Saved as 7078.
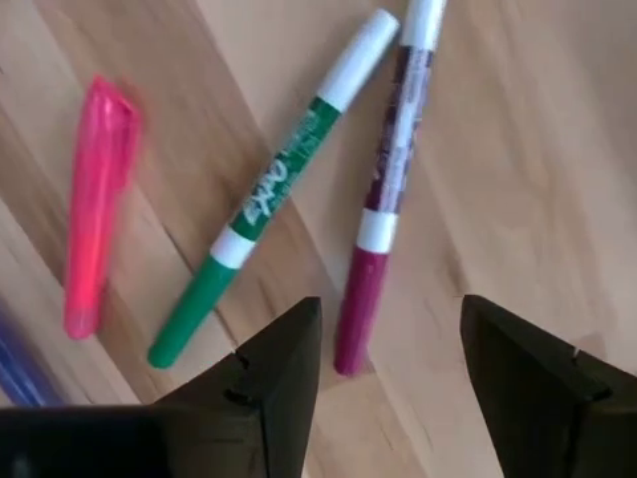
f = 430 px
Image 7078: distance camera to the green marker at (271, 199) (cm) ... 13.5
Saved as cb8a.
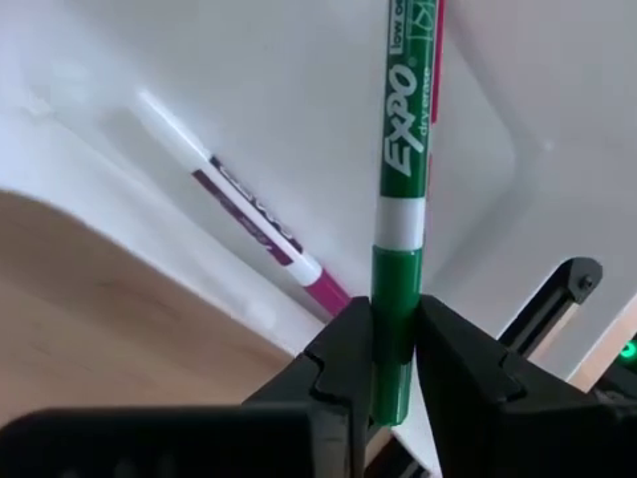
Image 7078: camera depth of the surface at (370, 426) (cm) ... 16.8
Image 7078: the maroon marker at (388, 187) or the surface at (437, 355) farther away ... surface at (437, 355)
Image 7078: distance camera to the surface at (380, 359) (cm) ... 15.9
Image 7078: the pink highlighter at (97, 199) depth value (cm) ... 14.0
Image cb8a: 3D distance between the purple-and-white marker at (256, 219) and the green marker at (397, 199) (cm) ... 9.1
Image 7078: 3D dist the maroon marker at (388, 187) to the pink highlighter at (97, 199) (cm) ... 9.1
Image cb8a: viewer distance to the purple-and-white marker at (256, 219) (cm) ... 16.9
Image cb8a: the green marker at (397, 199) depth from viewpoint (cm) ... 8.7
